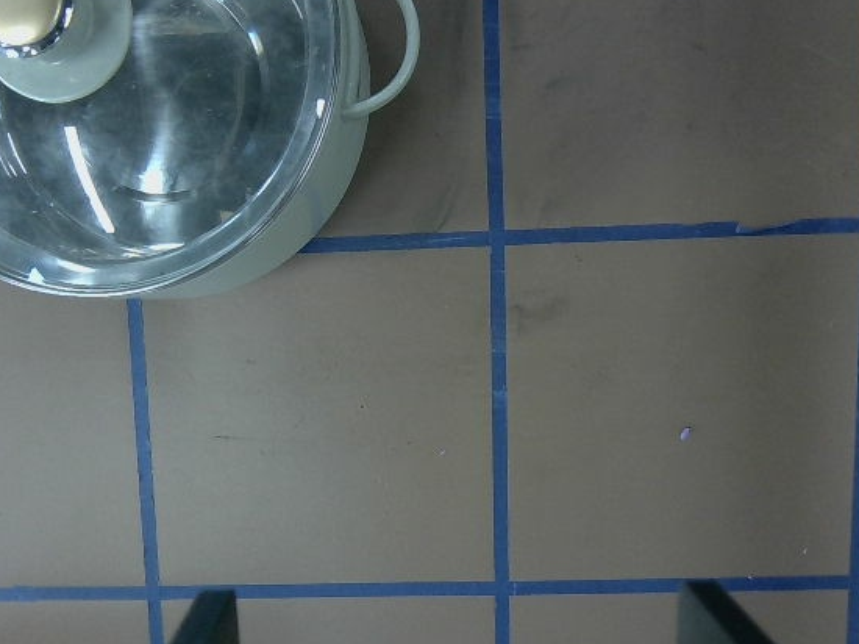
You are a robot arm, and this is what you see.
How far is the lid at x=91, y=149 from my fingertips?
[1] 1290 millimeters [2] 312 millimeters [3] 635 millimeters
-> 2
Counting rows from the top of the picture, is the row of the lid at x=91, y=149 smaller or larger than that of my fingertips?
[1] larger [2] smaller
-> 2
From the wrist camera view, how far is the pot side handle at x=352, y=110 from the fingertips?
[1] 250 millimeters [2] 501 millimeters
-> 1
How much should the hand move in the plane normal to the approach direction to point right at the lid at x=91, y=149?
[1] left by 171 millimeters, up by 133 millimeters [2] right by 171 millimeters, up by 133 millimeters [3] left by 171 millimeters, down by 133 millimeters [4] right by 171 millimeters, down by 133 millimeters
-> 1
